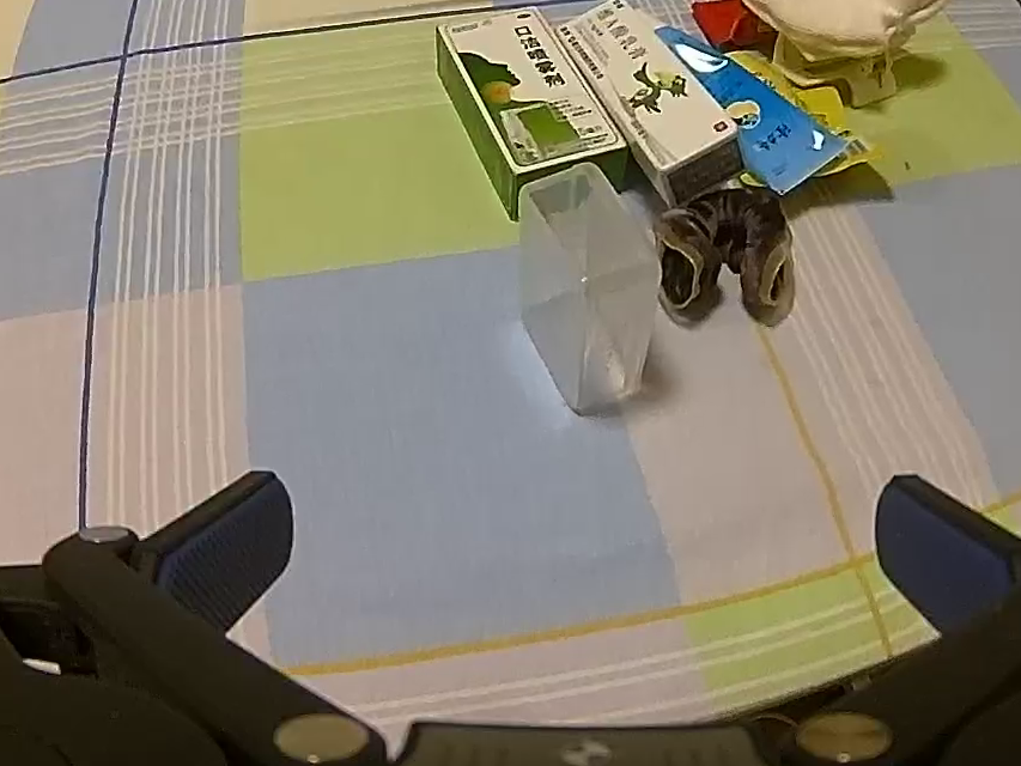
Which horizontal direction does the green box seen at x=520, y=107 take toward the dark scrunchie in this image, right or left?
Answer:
right
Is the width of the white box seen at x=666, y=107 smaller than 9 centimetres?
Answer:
yes
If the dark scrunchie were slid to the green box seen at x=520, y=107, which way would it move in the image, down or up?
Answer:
up
